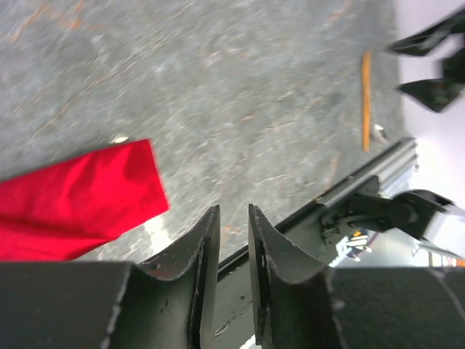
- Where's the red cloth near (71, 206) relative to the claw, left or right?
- Left.
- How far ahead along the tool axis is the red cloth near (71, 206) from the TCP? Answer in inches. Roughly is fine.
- Approximately 2 in.
